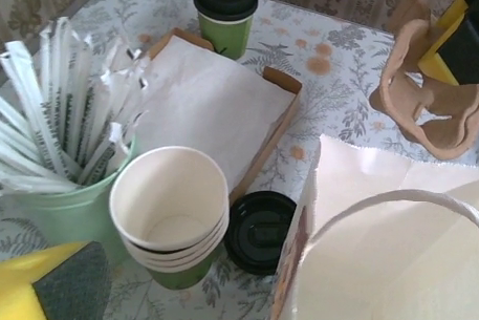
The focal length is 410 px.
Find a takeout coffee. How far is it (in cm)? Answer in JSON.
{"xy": [225, 13], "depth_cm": 54.2}
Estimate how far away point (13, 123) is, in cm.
32.8
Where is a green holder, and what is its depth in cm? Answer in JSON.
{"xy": [71, 214], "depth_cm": 32.4}
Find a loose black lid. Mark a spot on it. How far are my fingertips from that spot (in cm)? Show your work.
Where the fingertips would meet: pixel (307, 259), depth ~ 9.4 cm
Loose black lid: pixel (264, 230), depth ~ 45.5 cm
Forward = object depth - fingertip depth = 45.5 - 9.4 = 36.1 cm
Right of the fingertips ~ -4.0 cm
Down from the fingertips ~ 10.0 cm
Distance = sqrt(forward**2 + right**2 + down**2) = sqrt(36.1**2 + (-4.0)**2 + 10.0**2) = 37.7 cm
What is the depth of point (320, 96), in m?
0.625
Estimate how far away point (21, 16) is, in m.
0.592
